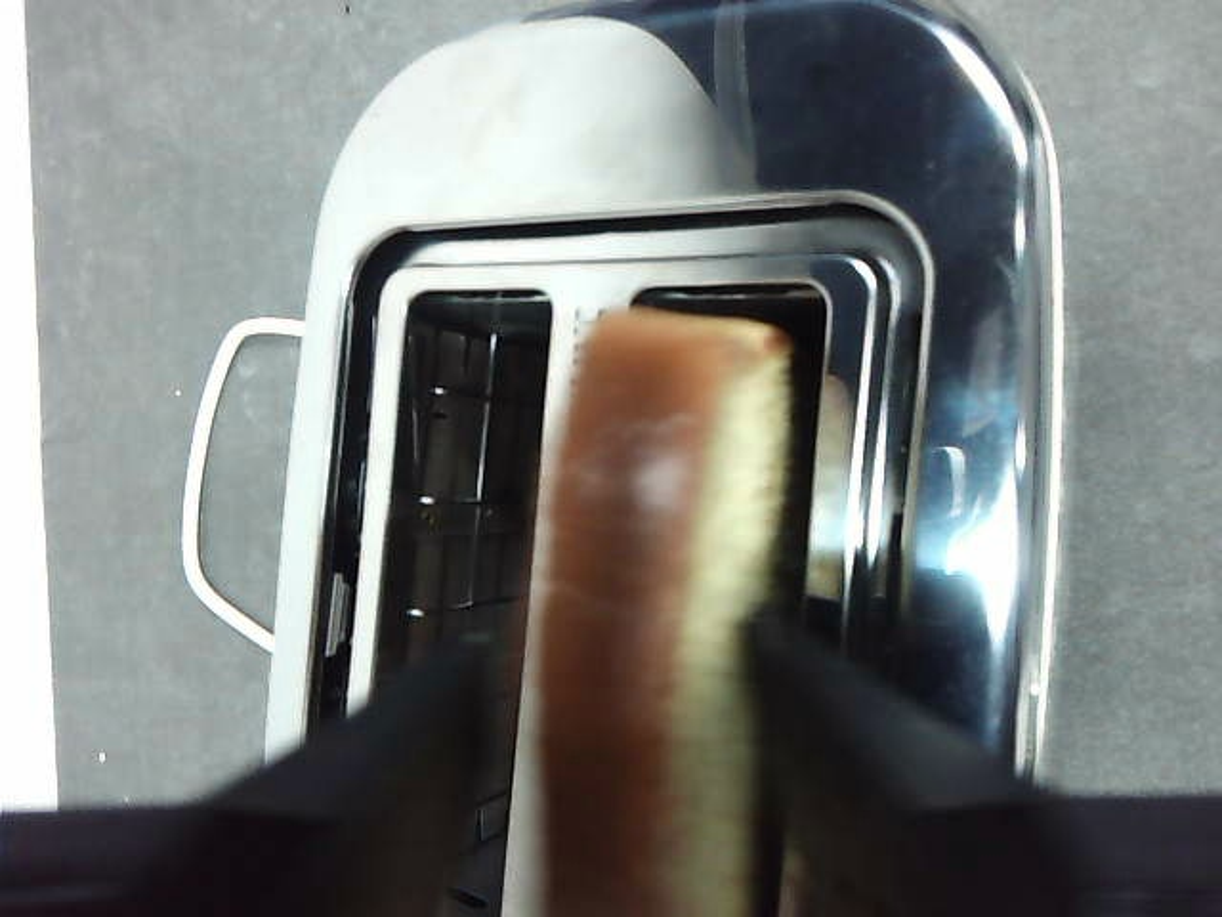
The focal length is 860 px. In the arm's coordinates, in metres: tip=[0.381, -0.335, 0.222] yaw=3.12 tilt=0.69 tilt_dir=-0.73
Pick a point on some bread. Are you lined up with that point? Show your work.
Bread: at (659, 574)
Going straight down, the gripper lands at: (625, 634)
Offset right in the image ~ 0.006 m
Offset up in the image ~ 0.010 m
Image right, in the arm's axes = (cos(yaw), sin(yaw)) = (cos(3.12), sin(3.12)) = (-1.000, 0.022)
Image up, in the arm's axes = (-sin(yaw), cos(yaw)) = (-0.022, -1.000)
Move = offset right * image right + offset up * image up = 0.006 * (-1.000, 0.022) + 0.010 * (-0.022, -1.000) = (-0.006, -0.010) m
Target = tip + move = (0.381, -0.335) + (-0.006, -0.010) = (0.375, -0.345) m
Distance to move = sqrt((-0.006)**2 + (-0.010)**2) = 0.012 m
Lined up (within 0.02 m)? 0.012 < 0.02, so yes
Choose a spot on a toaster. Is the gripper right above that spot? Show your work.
Toaster: at (991, 383)
Going straight down, the gripper lands at: (625, 634)
Offset right in the image ~ 0.049 m
Offset up in the image ~ 0.038 m
Image right, in the arm's axes = (cos(yaw), sin(yaw)) = (cos(3.12), sin(3.12)) = (-1.000, 0.022)
Image up, in the arm's axes = (-sin(yaw), cos(yaw)) = (-0.022, -1.000)
Move = offset right * image right + offset up * image up = 0.049 * (-1.000, 0.022) + 0.038 * (-0.022, -1.000) = (-0.050, -0.037) m
Target = tip + move = (0.381, -0.335) + (-0.050, -0.037) = (0.331, -0.372) m
Distance to move = sqrt((-0.050)**2 + (-0.037)**2) = 0.062 m
Lined up (within 0.02 m)? 0.062 >= 0.02, so no
